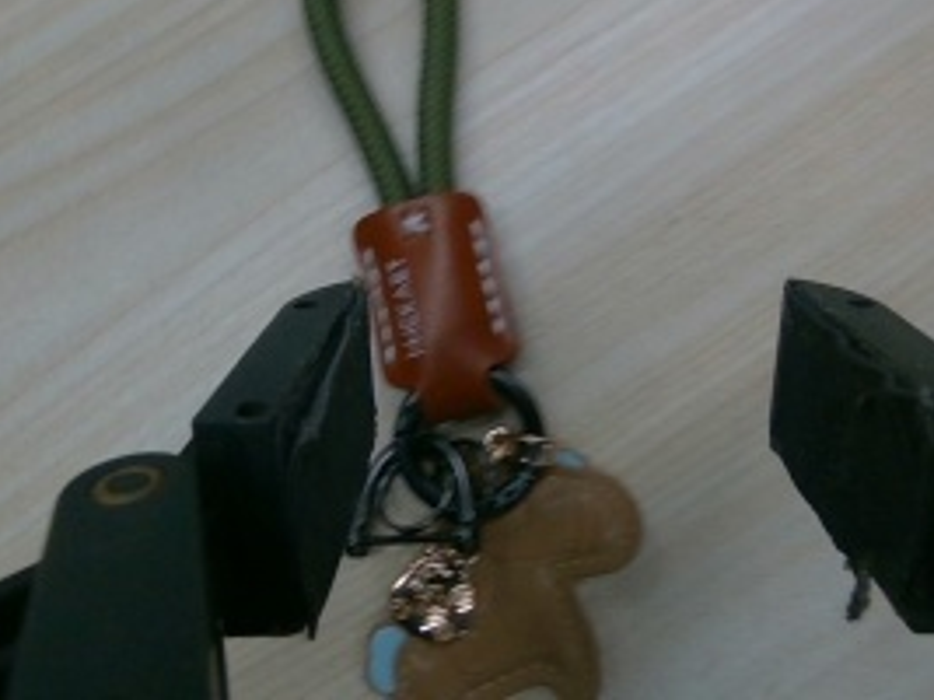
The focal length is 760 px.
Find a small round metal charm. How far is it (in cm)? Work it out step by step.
Location: (435, 603)
Opposite edges: (432, 547), (432, 638)
Apparent size = 638 - 547 = 91 px
Real size ≈ 1.6 cm
Depth = focal length * real size / apparent size = 760 * 1.6 / 91 = 13.4 cm
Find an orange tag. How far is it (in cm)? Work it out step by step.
Location: (428, 271)
Opposite edges: (411, 200), (465, 417)
Apparent size = sqrt((465 - 411)^2 + (417 - 200)^2) = 224 px
Real size ≈ 4.1 cm
Depth = focal length * real size / apparent size = 760 * 4.1 / 224 = 13.9 cm
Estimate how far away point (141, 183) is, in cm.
15.0
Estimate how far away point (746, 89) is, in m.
0.150
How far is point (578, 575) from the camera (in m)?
0.135
